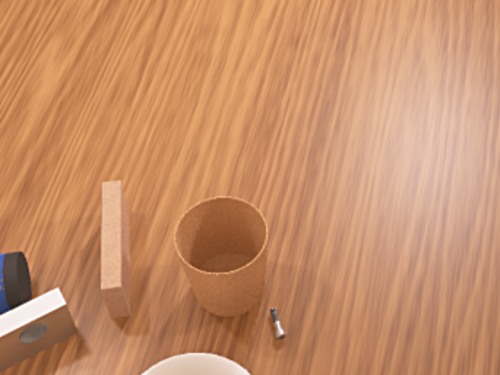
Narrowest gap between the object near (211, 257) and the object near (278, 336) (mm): 18 millimetres
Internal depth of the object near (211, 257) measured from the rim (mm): 95 millimetres
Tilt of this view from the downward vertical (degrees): 38°
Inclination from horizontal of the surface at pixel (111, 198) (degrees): 1°
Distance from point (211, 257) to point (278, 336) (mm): 129 millimetres
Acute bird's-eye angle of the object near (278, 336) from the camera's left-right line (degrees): 76°
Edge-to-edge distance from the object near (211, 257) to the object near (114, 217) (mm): 66 millimetres
